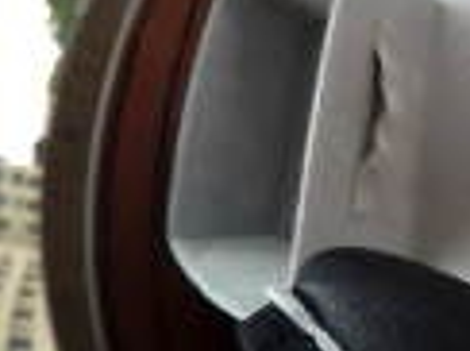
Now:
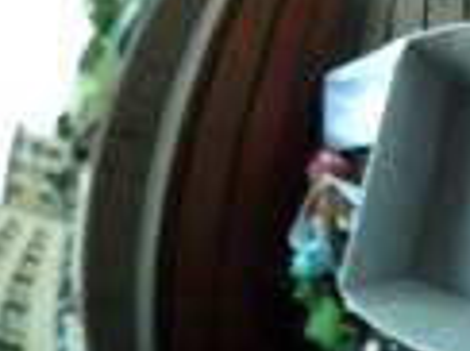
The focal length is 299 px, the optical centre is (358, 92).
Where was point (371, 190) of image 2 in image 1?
[192, 131]
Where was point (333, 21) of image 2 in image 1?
hidden
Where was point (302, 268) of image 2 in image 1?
hidden
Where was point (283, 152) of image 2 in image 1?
hidden
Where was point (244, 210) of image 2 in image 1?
hidden
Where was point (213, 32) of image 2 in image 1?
[135, 24]
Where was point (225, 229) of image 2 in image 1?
[160, 218]
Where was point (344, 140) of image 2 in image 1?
hidden
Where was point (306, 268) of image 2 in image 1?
hidden
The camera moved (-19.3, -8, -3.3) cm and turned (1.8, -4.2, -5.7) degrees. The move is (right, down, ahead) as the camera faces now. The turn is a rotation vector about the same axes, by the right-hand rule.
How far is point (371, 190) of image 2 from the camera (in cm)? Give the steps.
In image 1: (192, 131)
Lens distortion: too large to triangulate
Estimated depth: about 37.8 cm
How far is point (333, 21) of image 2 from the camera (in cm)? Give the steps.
In image 1: hidden, so can't triangulate
Estimated depth: about 136.4 cm
